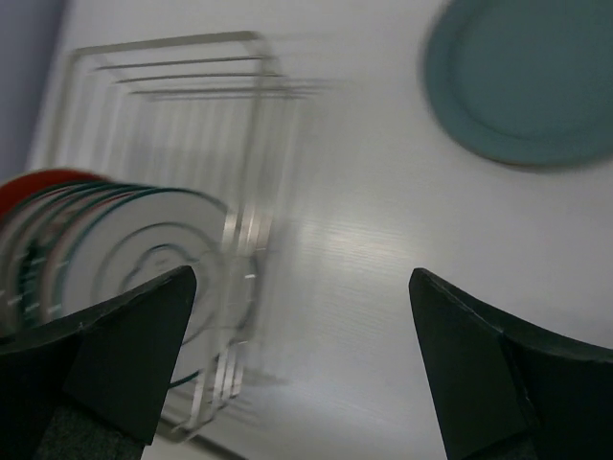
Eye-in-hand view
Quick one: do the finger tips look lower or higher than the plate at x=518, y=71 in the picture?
Lower.
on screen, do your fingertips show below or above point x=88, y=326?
Above.
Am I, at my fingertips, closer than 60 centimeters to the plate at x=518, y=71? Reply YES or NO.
YES.
